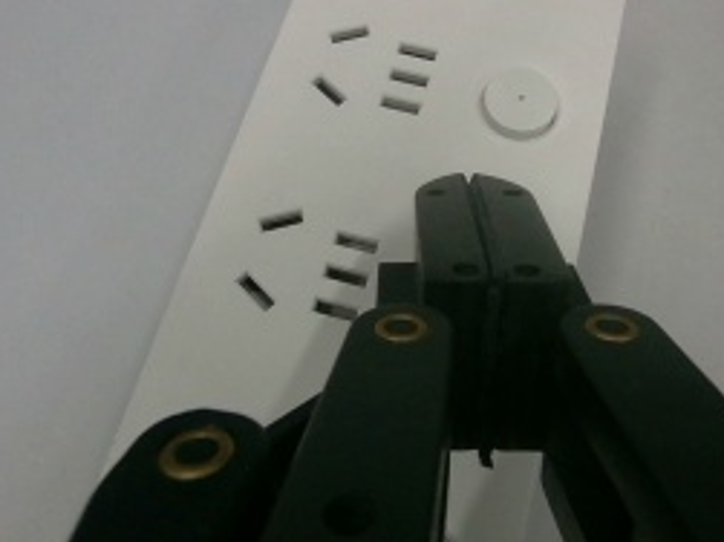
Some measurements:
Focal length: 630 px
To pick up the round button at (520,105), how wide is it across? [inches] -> 0.6 inches
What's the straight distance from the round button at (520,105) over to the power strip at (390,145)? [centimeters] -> 2.6 centimeters
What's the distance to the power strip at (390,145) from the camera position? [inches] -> 4.7 inches
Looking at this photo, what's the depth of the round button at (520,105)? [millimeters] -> 121 millimeters
